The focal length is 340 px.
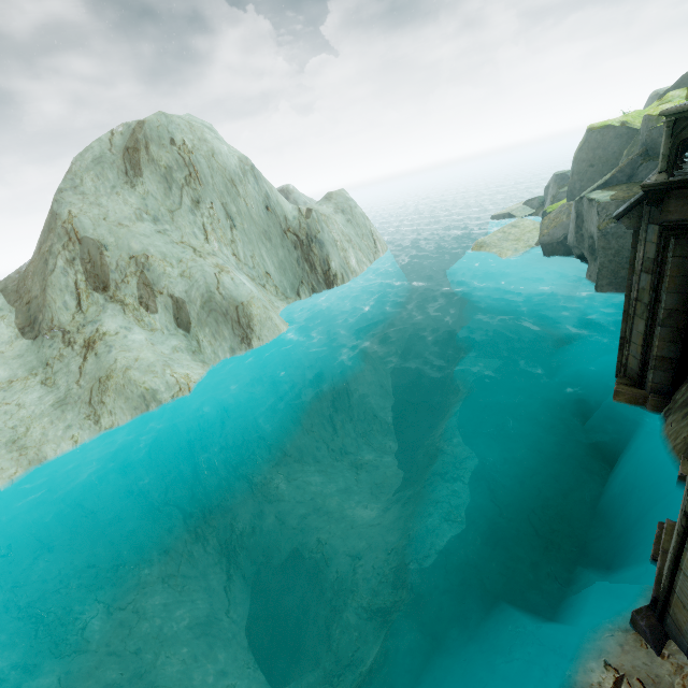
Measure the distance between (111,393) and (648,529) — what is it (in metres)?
18.7

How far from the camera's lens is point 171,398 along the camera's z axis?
15805mm

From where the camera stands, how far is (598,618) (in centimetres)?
579

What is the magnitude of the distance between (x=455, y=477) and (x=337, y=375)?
412 inches

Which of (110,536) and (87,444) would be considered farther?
(87,444)

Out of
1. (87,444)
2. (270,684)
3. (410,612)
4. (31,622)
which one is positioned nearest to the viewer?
(410,612)

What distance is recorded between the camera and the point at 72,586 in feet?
39.5

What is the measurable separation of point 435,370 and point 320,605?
18633 mm

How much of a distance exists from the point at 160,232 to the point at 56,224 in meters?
5.02

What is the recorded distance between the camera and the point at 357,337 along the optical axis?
25703 mm

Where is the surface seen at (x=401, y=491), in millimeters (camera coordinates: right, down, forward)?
(2680, 6888, 16031)

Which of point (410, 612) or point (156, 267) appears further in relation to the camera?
point (156, 267)

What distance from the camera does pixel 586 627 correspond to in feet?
18.7

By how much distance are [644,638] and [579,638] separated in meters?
0.92

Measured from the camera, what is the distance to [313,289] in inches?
1025

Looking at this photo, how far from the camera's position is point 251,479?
15945 millimetres

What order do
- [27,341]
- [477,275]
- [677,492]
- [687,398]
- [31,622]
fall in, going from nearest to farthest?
[677,492] < [687,398] < [31,622] < [27,341] < [477,275]

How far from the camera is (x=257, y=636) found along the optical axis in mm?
13539

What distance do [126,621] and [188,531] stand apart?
3235 millimetres

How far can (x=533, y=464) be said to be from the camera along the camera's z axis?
12867 millimetres

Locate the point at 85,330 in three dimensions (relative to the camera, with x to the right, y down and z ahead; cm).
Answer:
(-1273, -66, 1694)

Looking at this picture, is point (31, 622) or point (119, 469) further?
point (119, 469)

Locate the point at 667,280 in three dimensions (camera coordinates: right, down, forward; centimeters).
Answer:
(731, -145, 779)
